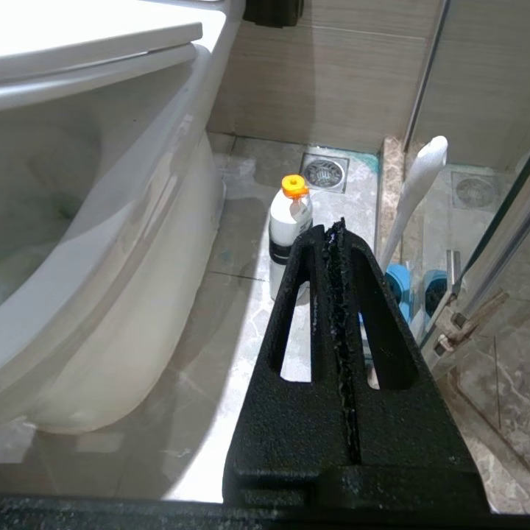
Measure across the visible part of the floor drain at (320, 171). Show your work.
Physical size ≈ 9.2 cm
Edges: (301, 169), (344, 175)
Size in pixels = sqrt((344 - 301)^2 + (175 - 169)^2) = 43 px
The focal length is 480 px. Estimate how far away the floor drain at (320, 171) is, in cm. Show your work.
Depth = focal length * physical size / size in pixels = 480 * 9.2 / 43 = 102.7 cm
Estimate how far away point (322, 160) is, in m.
1.01
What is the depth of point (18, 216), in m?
0.61
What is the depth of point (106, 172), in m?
0.45
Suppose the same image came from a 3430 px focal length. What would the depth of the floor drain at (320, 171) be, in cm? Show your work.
Depth = focal length * physical size / size in pixels = 3430 * 9.2 / 43 = 733.9 cm
